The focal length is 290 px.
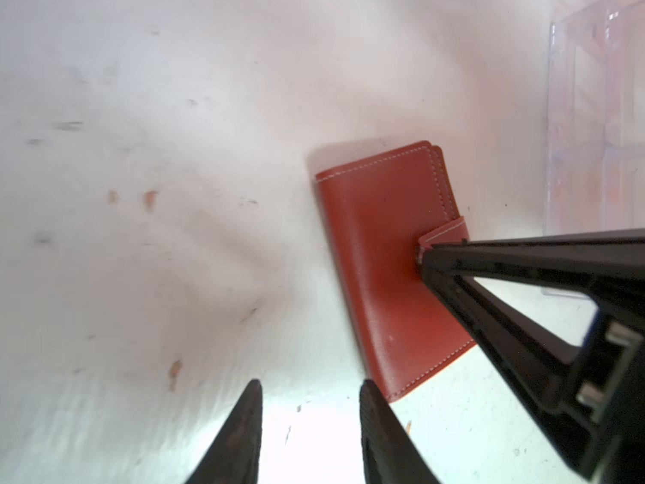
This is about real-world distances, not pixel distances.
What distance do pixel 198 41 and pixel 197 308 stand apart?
0.339ft

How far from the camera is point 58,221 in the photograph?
0.096 meters

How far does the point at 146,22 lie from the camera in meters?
0.108

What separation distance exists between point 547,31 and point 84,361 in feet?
1.138

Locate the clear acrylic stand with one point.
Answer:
(628, 116)

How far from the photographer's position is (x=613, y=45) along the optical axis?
22.0cm

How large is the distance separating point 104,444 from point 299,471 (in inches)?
3.11

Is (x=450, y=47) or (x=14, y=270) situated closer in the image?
(x=14, y=270)

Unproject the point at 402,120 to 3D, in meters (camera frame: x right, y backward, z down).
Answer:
(0.044, -0.161, -0.063)

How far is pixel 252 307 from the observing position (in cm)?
12.4

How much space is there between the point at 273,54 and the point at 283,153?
43 mm

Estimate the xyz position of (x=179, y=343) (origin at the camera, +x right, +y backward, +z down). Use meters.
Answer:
(-0.057, -0.112, 0.037)

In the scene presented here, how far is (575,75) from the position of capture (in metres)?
0.243

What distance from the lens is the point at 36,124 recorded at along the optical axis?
3.69 inches

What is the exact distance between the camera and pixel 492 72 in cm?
19.6

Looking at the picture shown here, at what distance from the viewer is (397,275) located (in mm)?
146

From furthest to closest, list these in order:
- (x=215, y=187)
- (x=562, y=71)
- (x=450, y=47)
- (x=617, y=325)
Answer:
(x=562, y=71), (x=450, y=47), (x=215, y=187), (x=617, y=325)

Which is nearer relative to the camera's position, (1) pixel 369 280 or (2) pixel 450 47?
(1) pixel 369 280
